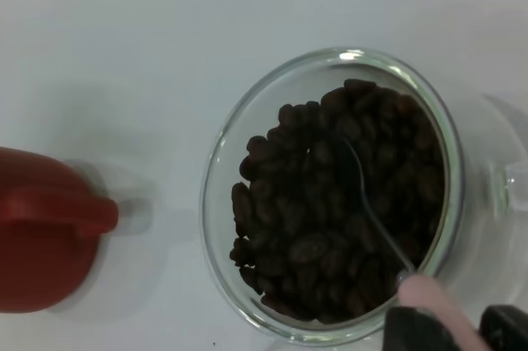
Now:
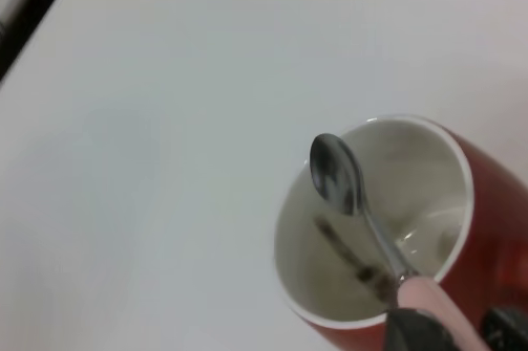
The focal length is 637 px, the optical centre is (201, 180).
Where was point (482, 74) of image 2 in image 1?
[46, 88]
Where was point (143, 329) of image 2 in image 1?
out of view
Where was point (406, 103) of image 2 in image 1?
[15, 123]
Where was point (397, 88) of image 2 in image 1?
[9, 114]
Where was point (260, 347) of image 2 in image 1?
out of view
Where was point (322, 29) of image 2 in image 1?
out of view
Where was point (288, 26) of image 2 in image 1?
out of view
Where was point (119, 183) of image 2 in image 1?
out of view
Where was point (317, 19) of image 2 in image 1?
out of view
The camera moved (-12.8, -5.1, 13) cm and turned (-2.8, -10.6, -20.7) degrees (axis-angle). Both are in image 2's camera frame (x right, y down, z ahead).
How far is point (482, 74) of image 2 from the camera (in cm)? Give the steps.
In image 1: (46, 88)
Lens distortion: small
Without the rotation = (46, 88) rotated by (2.8, 10.6, 20.7) degrees = (211, 31)
Shift in x = 211 − 482 = -271 px
Pixels from centre = 211 − 201 = 10 px
Depth = (focal length × move right − pixels from centre × move ahead) / shift = (637 × (-12.8) − 10 × 13) / (-271) = (-8153.6 − 130) / (-271) = -8283.6 / (-271) = 30.6 cm
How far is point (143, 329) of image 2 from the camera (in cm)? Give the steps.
In image 1: out of view, so can't triangulate
Depth ≈ 40.0 cm
